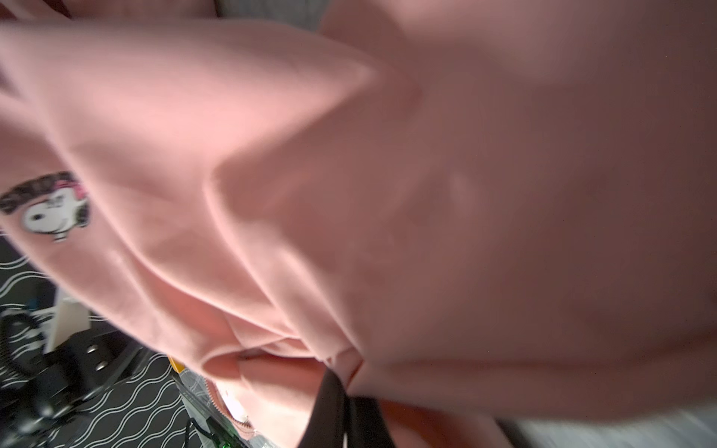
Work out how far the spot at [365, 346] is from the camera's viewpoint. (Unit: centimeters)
9.3 cm
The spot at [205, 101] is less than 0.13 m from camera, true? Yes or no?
Yes
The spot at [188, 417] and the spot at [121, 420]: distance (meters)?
0.162 m
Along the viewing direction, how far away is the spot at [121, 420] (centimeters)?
59.4 cm
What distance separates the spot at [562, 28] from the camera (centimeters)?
6.1 cm
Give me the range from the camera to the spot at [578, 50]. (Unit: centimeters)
6.1 cm
